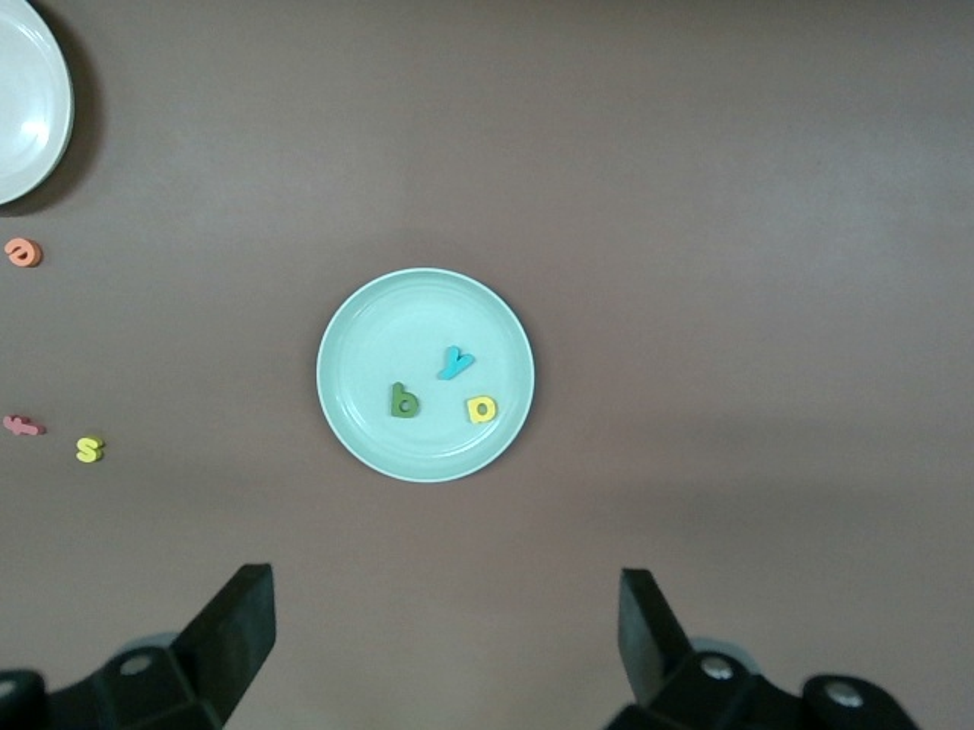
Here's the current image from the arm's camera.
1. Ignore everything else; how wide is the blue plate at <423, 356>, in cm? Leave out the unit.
19.8
